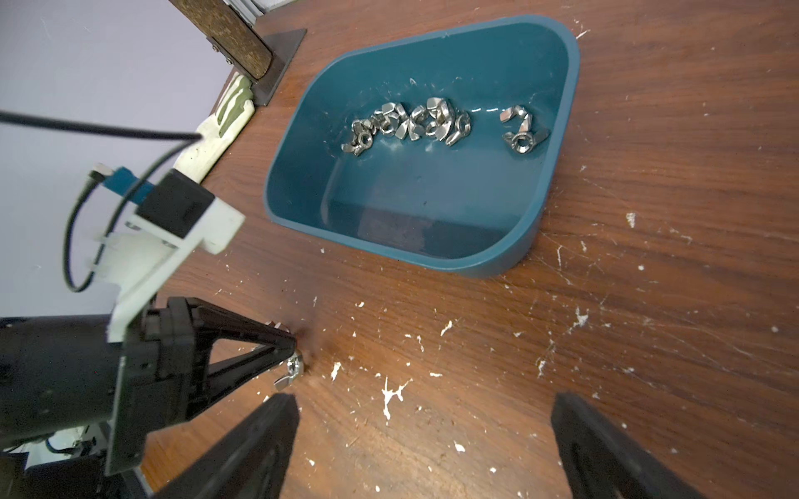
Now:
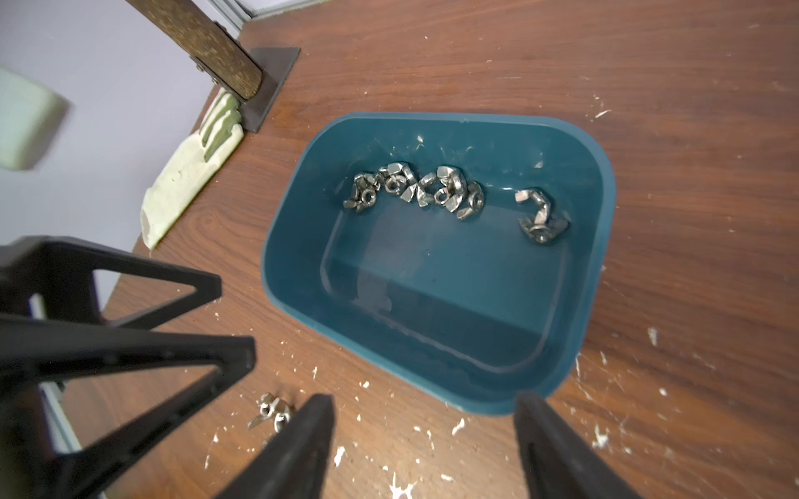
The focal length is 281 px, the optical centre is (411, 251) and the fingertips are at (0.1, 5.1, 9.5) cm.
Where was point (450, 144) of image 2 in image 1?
[440, 79]
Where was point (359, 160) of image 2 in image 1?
[355, 107]
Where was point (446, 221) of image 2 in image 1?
[436, 149]
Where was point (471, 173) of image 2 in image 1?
[459, 103]
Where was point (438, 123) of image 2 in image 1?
[422, 46]
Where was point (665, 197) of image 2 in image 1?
[642, 96]
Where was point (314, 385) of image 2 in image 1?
[313, 312]
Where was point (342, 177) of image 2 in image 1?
[340, 126]
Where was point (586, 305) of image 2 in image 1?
[547, 171]
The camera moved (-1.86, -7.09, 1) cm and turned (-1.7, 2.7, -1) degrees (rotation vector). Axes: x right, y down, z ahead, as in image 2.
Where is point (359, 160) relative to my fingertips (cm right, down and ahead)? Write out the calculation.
Match in image 1: (355, 107)
Lens distortion: small
Corrected for the turn = (355, 107) rotated by (1.7, -2.7, 1) degrees = (343, 94)
Parallax in y = 94 - 160 = -66 px
Pixels from centre = 94 - 251 = -157 px
Depth = (focal length * move down - pixels from centre * move ahead) / parallax = (281 * (-7.09) - (-157) * 1) / (-66) = (-1992.29 - (-157)) / (-66) = -1835.29 / (-66) = 27.8 cm
Right of the camera ~ -5.1 cm
Down from the camera ~ -8.4 cm
From the fingertips = (right, down, depth) - fingertips = (-5.1, -8.4, 27.8) - (0.1, 5.1, 9.5) = (-5.2, -13.5, 18.3) cm
Is that point where the fingertips would close? no
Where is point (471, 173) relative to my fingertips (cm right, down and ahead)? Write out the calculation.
Match in image 1: (459, 103)
Lens distortion: small
Corrected for the turn = (459, 103) rotated by (1.7, -2.7, 1) degrees = (449, 94)
Parallax in y = 94 - 173 = -79 px
Pixels from centre = 94 - 251 = -157 px
Depth = (focal length * move down - pixels from centre * move ahead) / parallax = (281 * (-7.09) - (-157) * 1) / (-79) = (-1992.29 - (-157)) / (-79) = -1835.29 / (-79) = 23.2 cm
Right of the camera ~ 4.9 cm
Down from the camera ~ -6.0 cm
From the fingertips = (right, down, depth) - fingertips = (4.9, -6.0, 23.2) - (0.1, 5.1, 9.5) = (4.8, -11.1, 13.7) cm
Is that point where the fingertips would close? no
